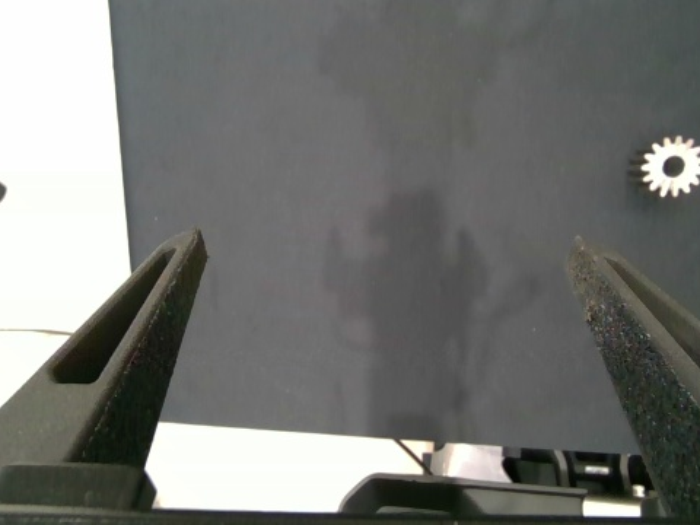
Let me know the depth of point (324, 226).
40.1 centimeters.
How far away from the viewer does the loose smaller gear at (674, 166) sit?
34.1 centimeters.
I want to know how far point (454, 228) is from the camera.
38.7 centimeters.
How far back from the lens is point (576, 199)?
36.9 centimeters.
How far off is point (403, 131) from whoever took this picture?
37.9 centimeters.
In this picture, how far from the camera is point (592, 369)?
39.0 centimeters.
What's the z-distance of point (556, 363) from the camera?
39.4 centimeters.
